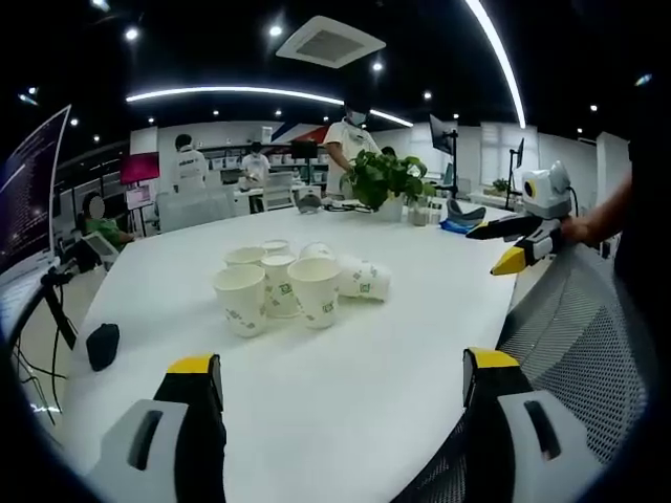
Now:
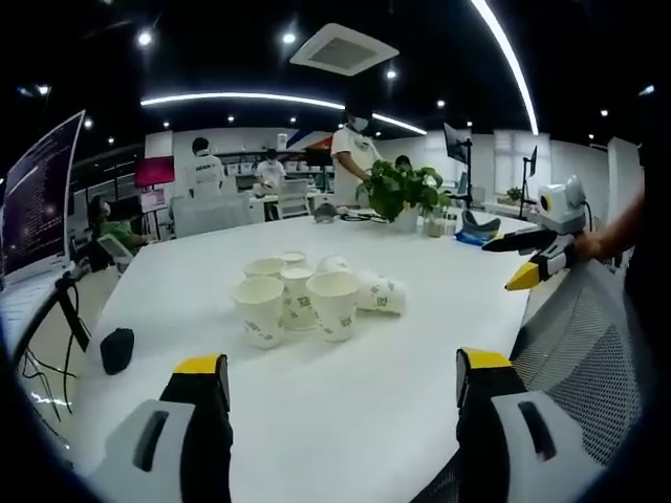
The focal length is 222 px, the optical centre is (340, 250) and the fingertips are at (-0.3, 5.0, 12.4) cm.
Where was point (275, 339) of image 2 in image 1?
[257, 327]
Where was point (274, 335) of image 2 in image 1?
[256, 323]
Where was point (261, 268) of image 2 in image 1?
[242, 257]
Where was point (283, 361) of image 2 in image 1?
[266, 348]
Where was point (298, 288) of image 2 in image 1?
[279, 275]
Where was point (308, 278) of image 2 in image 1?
[289, 265]
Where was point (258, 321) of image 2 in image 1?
[239, 309]
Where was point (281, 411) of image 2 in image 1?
[265, 400]
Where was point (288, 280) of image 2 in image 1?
[269, 267]
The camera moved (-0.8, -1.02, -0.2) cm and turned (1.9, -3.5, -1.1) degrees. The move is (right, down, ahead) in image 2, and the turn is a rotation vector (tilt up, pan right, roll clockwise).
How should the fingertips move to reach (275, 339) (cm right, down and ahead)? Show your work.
Match in image 1: (257, 327)
Lens distortion: small
Without the rotation = (257, 327) rotated by (-1.9, 3.5, 1.1) degrees = (270, 332)
Shift in y = 332 - 339 = -7 px, too small to triangulate
Depth by eye ~ 27.8 cm
Right of the camera ~ -8.9 cm
Down from the camera ~ 12.1 cm
Offset = (right, down, depth) - fingertips = (-8.9, 12.1, 27.8) - (-0.3, 5.0, 12.4) = (-8.6, 7.1, 15.4) cm
Between the fingers? no
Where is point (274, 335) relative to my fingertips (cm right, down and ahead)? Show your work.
Match in image 1: (256, 323)
Lens distortion: small
Without the rotation = (256, 323) rotated by (-1.9, 3.5, 1.1) degrees = (269, 328)
Shift in y = 328 - 335 = -7 px, too small to triangulate
Depth by eye ~ 27.5 cm
Right of the camera ~ -9.0 cm
Down from the camera ~ 11.5 cm
Offset = (right, down, depth) - fingertips = (-9.0, 11.5, 27.5) - (-0.3, 5.0, 12.4) = (-8.7, 6.5, 15.1) cm
Between the fingers? no
